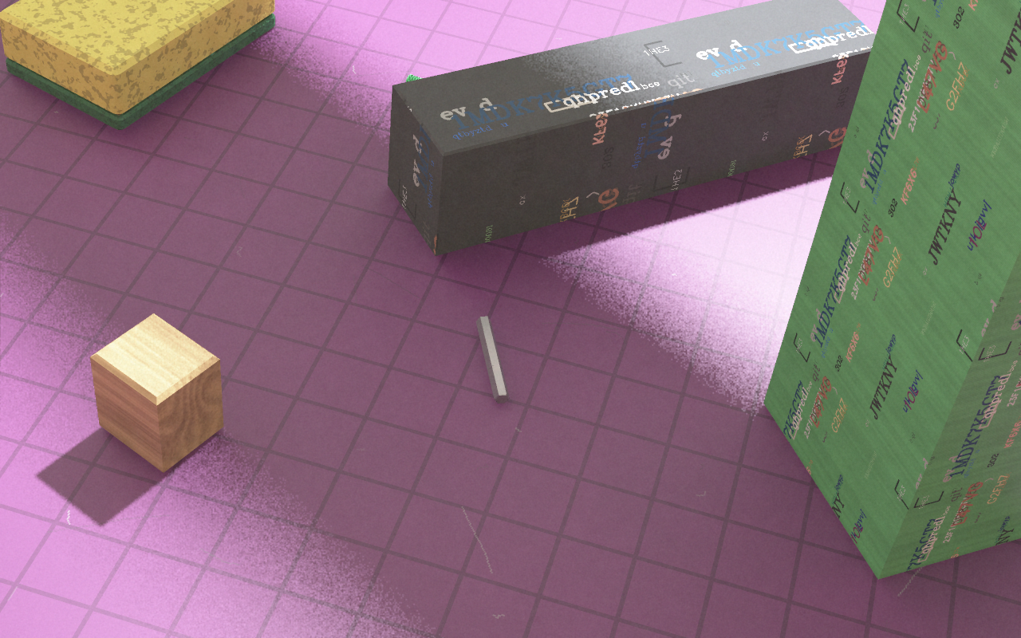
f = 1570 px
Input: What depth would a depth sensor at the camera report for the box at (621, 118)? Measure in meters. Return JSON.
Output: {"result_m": 0.537}
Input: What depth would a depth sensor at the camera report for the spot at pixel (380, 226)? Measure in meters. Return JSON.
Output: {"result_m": 0.550}
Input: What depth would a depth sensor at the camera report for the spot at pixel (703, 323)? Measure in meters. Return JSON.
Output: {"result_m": 0.530}
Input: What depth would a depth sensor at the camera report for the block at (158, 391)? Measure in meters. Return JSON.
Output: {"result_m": 0.443}
